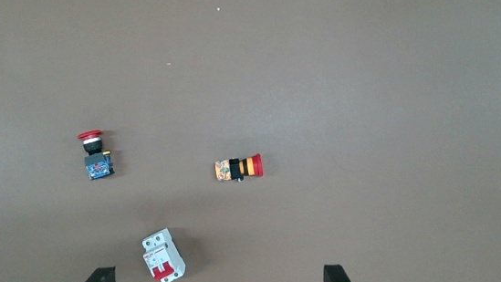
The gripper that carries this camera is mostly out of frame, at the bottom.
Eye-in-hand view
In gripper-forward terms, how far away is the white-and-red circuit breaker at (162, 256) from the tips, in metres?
0.358 meters
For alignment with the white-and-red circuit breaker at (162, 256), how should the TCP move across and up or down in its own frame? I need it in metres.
0.108 meters left and 0.155 meters down
